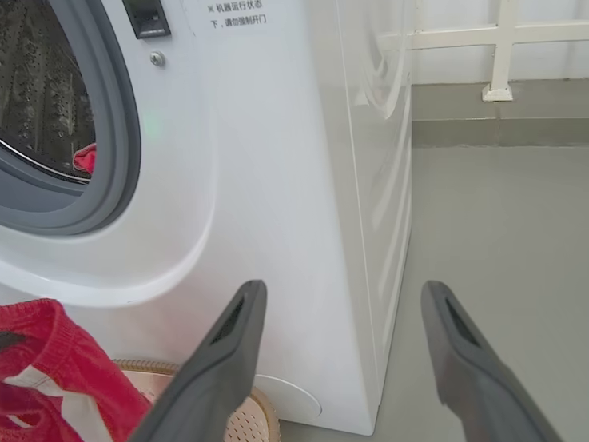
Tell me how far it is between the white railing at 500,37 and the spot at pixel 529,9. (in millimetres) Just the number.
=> 127
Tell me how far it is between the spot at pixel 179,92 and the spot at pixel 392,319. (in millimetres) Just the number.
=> 390
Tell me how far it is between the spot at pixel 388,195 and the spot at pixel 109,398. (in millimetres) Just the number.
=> 302
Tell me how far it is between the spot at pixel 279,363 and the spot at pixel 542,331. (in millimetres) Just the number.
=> 371
